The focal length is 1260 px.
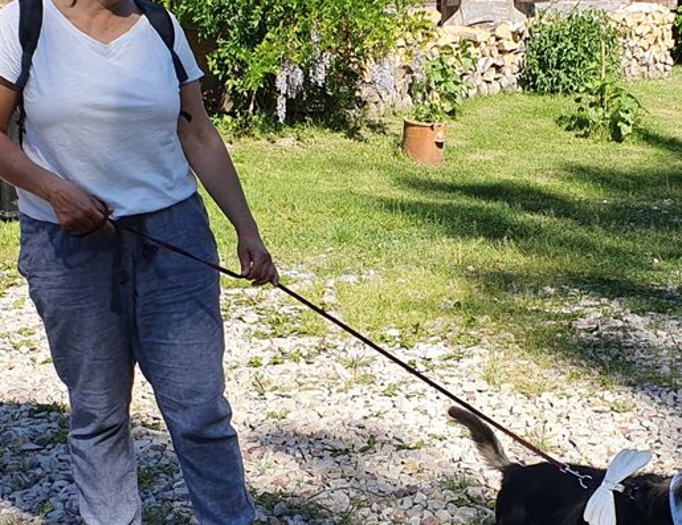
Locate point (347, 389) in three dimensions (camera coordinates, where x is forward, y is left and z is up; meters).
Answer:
(5.74, -0.03, -0.57)

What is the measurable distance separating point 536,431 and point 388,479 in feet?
2.66

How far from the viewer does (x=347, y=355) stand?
244 inches

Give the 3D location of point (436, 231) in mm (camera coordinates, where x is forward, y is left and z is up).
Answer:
(8905, -661, 217)

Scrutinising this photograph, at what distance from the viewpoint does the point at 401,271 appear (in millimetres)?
7774

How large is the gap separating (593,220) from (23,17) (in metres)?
6.78

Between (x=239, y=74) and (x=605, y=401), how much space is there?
302 inches

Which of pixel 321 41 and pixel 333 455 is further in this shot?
pixel 321 41

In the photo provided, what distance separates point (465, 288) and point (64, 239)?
432cm

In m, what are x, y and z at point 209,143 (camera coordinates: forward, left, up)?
(3.62, 0.38, 0.34)

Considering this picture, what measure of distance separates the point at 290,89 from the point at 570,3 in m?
6.87

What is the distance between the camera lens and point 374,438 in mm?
5186

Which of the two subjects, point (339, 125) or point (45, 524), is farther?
point (339, 125)

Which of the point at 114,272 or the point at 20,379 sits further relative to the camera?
the point at 20,379

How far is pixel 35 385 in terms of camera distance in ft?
18.8

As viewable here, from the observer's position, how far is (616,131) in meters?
13.6

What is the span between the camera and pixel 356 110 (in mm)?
13688

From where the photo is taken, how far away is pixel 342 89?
13.0m

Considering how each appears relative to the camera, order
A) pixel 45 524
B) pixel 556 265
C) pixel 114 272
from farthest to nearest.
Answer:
pixel 556 265, pixel 45 524, pixel 114 272

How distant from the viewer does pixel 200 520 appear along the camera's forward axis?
3.76 meters

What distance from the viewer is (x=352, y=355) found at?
20.4 feet

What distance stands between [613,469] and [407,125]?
29.6 feet

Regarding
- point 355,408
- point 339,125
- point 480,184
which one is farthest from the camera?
point 339,125
